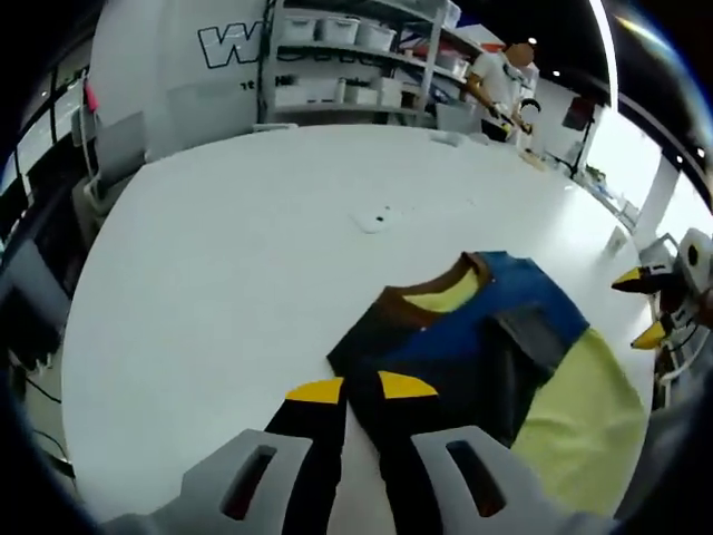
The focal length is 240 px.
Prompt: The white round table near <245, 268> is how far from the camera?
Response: Depth: 225 millimeters.

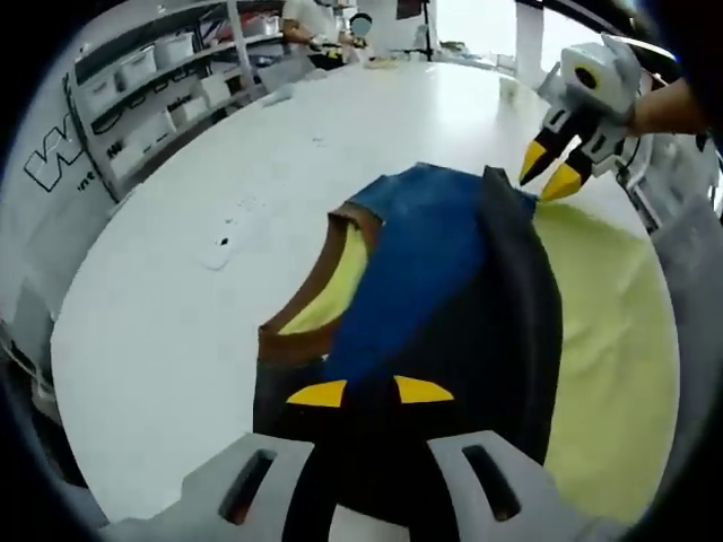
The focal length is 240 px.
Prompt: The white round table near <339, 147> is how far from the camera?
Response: Depth: 314 millimeters.

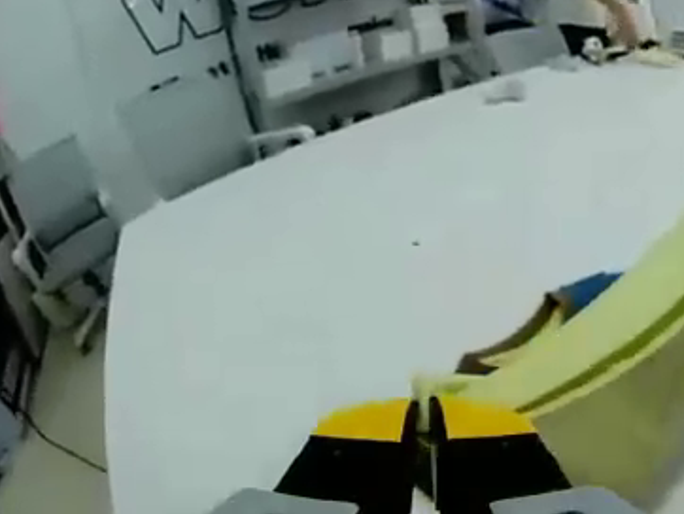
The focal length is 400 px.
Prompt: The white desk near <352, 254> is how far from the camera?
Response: Depth: 569 millimeters.

